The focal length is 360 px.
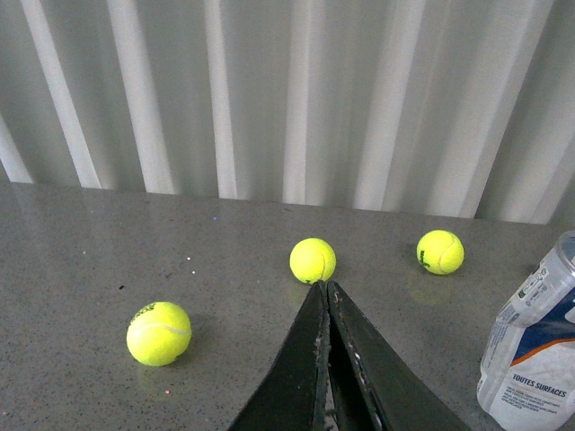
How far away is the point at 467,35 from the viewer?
0.58m

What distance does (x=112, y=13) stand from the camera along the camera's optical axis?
59.6cm

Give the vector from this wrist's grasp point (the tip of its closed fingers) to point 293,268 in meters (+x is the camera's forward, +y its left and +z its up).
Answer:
(0.432, 0.000, -0.050)

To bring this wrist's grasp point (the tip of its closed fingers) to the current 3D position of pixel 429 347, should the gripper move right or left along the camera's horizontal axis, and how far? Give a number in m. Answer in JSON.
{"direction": "right", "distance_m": 0.171}

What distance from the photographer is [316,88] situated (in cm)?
63.2

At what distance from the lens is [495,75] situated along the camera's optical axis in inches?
23.46

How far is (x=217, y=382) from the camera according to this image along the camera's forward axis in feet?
1.28

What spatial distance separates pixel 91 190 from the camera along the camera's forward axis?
2.546 ft

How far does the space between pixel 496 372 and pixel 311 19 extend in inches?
21.69

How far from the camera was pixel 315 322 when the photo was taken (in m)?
0.08

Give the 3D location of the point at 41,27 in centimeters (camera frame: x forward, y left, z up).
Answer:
(60.6, 41.8, 33.0)

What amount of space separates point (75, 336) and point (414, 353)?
1.375 feet

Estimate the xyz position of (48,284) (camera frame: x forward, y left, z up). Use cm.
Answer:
(51.7, 34.7, -9.2)

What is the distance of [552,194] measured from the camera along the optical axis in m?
0.69

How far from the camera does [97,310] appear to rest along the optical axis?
1.566ft

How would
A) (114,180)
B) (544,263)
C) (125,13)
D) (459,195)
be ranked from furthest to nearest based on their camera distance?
(114,180) > (459,195) > (125,13) > (544,263)

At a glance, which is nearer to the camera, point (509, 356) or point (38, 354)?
point (509, 356)

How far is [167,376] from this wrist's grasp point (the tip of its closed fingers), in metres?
0.36

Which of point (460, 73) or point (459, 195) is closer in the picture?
point (460, 73)

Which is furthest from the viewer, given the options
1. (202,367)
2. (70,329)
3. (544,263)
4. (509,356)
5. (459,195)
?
(459,195)

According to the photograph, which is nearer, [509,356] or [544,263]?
[544,263]

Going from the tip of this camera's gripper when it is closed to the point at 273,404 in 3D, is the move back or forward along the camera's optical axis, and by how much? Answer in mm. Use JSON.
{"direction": "back", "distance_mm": 43}

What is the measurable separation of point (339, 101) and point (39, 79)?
58.2cm

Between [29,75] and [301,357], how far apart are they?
86.1 cm

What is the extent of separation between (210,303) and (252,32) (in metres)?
0.45

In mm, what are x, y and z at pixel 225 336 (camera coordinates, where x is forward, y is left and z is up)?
(449, 78, -145)

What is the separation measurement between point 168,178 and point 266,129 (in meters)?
0.24
